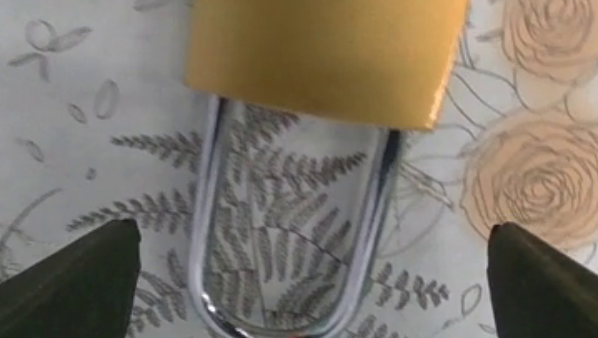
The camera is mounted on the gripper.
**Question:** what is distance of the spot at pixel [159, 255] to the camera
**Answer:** 18.9 centimetres.

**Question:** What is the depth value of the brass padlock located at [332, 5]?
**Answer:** 14.3 centimetres.

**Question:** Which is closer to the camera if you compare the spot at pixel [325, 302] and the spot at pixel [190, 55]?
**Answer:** The spot at pixel [190, 55].

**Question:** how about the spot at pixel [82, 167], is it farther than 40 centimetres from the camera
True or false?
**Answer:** False.

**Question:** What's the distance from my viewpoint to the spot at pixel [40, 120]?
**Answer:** 17.6 centimetres.

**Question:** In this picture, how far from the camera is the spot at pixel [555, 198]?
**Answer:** 17.6 centimetres.

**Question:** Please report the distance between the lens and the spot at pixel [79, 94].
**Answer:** 17.3 centimetres.

